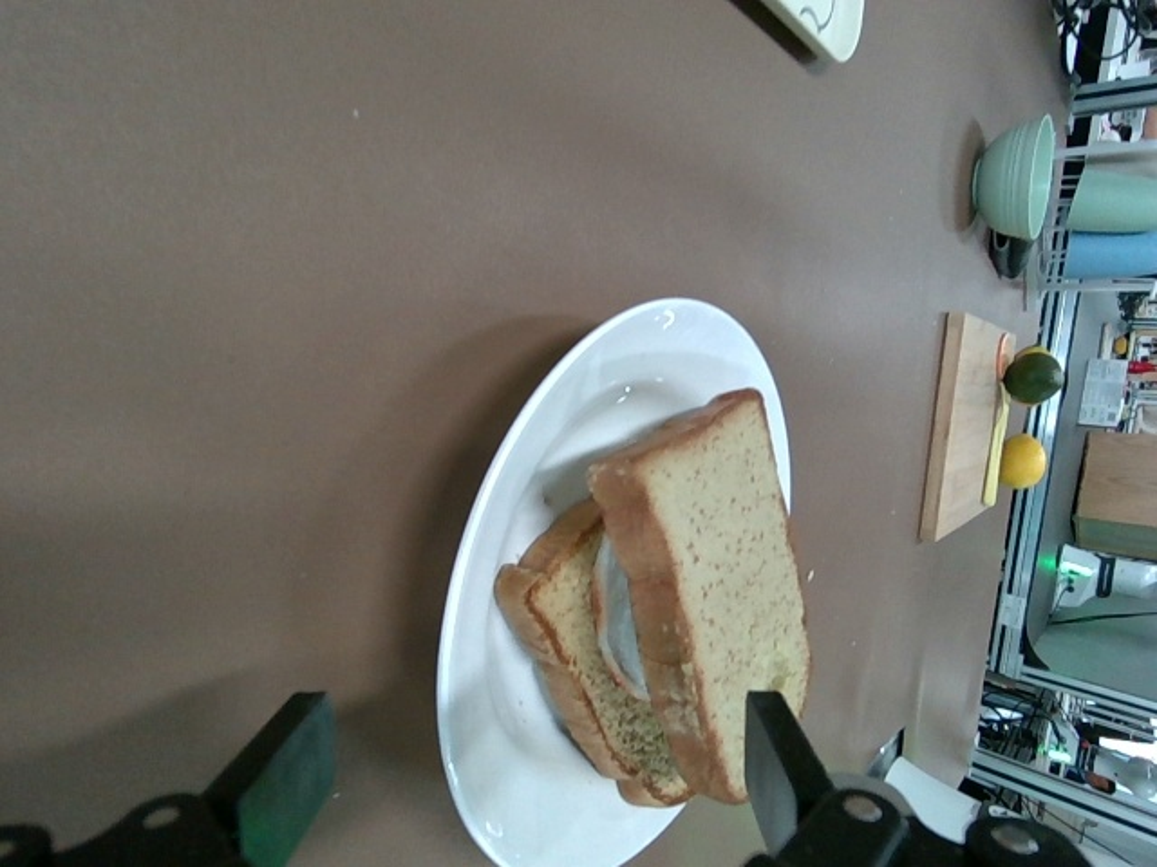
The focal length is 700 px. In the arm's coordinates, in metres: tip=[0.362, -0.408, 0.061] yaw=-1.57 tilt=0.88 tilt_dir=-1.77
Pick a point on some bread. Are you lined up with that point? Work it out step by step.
Bread: at (545, 591)
Going straight down, the gripper lands at: (456, 663)
Gap right in the picture ≈ 0.046 m
Gap up in the picture ≈ 0.000 m
Picture right, in the arm's axes = (cos(yaw), sin(yaw)) = (cos(-1.57), sin(-1.57)) = (0.001, -1.000)
Picture up, in the arm's axes = (-sin(yaw), cos(yaw)) = (1.000, 0.001)
Move = gap right × picture right + gap up × picture up = 0.046 × (0.001, -1.000) + 0.000 × (1.000, 0.001) = (0.000, -0.046) m
Goal = tip + move = (0.362, -0.408) + (0.000, -0.046) = (0.362, -0.454) m
Length of the move = √(0.000² + (-0.046)²) = 0.046 m
Lined up (within 0.02 m)? 0.046 ≥ 0.02, so no
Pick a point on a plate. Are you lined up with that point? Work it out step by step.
Plate: at (532, 802)
Going straight down, the gripper lands at: (456, 663)
Gap right in the picture ≈ 0.037 m
Gap up in the picture ≈ -0.075 m
Picture right, in the arm's axes = (cos(yaw), sin(yaw)) = (cos(-1.57), sin(-1.57)) = (0.001, -1.000)
Picture up, in the arm's axes = (-sin(yaw), cos(yaw)) = (1.000, 0.001)
Move = gap right × picture right + gap up × picture up = 0.037 × (0.001, -1.000) + (-0.075) × (1.000, 0.001) = (-0.075, -0.037) m
Goal = tip + move = (0.362, -0.408) + (-0.075, -0.037) = (0.287, -0.445) m
Length of the move = √((-0.075)² + (-0.037)²) = 0.084 m
Lined up (within 0.02 m)? 0.084 ≥ 0.02, so no
